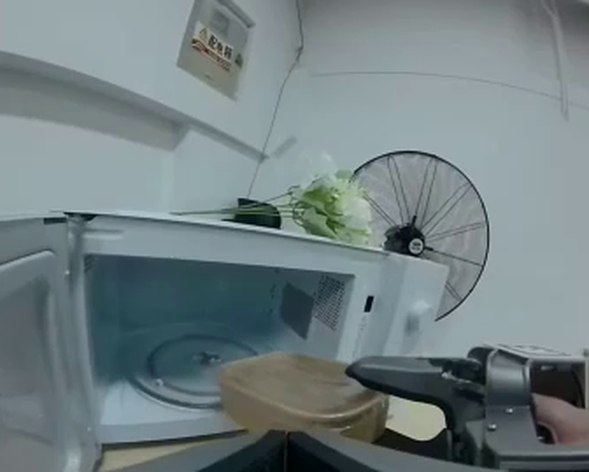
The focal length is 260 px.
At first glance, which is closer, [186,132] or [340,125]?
[186,132]

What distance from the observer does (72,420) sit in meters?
0.14

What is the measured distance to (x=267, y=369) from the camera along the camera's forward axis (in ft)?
0.77

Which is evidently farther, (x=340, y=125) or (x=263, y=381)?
(x=340, y=125)

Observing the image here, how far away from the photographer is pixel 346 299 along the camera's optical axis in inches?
12.79

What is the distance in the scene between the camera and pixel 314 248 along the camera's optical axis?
0.28 m

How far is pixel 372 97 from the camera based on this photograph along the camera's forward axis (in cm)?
167.0

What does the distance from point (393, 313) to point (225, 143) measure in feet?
4.74

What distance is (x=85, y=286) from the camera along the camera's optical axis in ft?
0.61

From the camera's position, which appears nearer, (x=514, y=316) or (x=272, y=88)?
(x=514, y=316)

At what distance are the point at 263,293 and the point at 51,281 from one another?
0.42m

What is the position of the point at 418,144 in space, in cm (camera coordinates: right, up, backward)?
(72.7, 56.6, -154.8)

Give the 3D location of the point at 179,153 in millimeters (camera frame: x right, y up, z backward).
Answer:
(-551, 421, -1265)

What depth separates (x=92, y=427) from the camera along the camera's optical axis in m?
0.17

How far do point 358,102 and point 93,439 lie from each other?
1962 millimetres

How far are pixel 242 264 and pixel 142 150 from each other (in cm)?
119.8

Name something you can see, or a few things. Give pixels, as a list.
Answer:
- container (295,390)
- glass turntable (183,365)

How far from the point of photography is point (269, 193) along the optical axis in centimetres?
183.8
